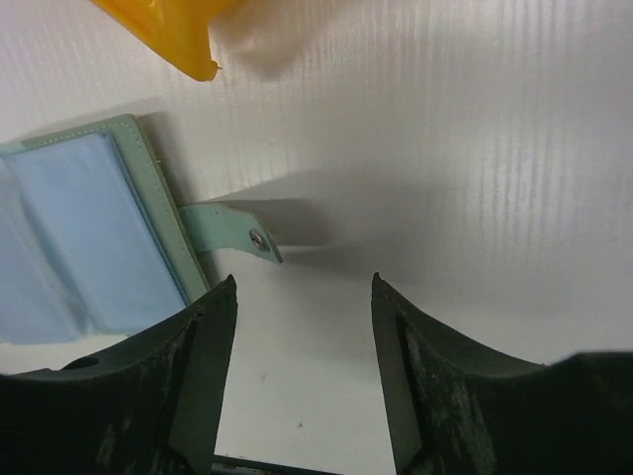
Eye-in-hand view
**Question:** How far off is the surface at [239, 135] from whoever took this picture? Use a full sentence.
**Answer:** The estimated depth of the surface at [239, 135] from the camera is 14.9 cm.

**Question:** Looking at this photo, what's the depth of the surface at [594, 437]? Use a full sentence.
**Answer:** By my estimate, the surface at [594, 437] is 3.4 cm from the camera.

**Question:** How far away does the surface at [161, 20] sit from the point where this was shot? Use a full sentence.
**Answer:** From where the picture was taken, the surface at [161, 20] is about 9.6 cm away.

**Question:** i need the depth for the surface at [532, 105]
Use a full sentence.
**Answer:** From the viewpoint of this photo, the surface at [532, 105] is 12.4 cm away.

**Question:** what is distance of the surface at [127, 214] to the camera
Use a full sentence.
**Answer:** The camera's distance to the surface at [127, 214] comes out to 15.7 cm.

